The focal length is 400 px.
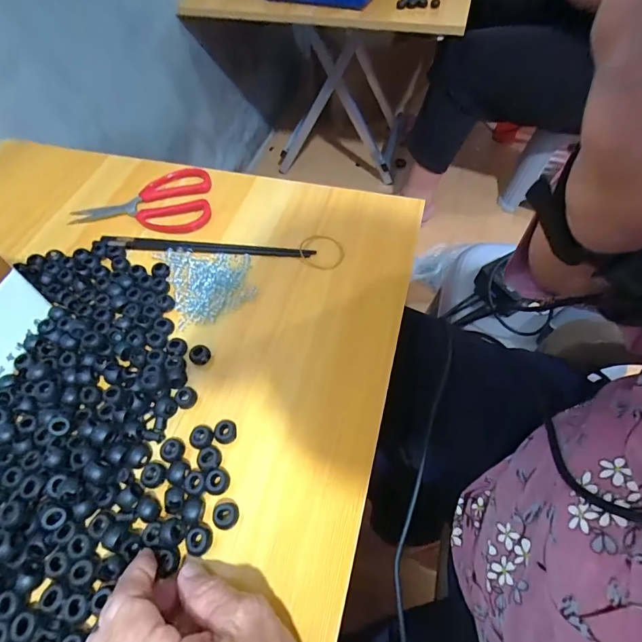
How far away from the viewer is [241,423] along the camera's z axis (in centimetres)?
32.0

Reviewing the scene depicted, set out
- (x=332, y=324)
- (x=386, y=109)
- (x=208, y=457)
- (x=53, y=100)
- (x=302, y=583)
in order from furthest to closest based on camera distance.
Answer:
1. (x=386, y=109)
2. (x=53, y=100)
3. (x=332, y=324)
4. (x=208, y=457)
5. (x=302, y=583)

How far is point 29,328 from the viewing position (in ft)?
1.191

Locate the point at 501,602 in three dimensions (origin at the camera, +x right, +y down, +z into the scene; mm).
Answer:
(121, 190, 268)

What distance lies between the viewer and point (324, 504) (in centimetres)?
28.6

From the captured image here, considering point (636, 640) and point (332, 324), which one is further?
point (332, 324)

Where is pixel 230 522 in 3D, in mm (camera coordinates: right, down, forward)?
(-62, 139, 274)

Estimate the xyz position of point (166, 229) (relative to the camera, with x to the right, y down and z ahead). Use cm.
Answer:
(-17.7, -10.4, 45.5)

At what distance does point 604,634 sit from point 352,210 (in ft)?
1.296

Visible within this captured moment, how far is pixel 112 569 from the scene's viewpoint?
25.9 cm

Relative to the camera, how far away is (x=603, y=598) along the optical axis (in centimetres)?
20.3

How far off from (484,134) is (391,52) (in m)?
0.458

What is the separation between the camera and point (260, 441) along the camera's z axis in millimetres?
312

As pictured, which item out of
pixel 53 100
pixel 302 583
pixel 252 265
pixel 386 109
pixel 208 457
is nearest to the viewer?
pixel 302 583

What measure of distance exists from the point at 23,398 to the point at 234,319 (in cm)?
18.2

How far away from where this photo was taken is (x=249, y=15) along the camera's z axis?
847 millimetres

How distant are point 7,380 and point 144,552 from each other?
0.204 metres

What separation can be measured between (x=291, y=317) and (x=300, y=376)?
6.4cm

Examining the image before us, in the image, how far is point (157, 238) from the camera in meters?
0.448

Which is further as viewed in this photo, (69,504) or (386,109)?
(386,109)

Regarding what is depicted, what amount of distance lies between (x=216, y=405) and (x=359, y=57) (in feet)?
3.922

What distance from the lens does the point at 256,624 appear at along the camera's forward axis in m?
0.207
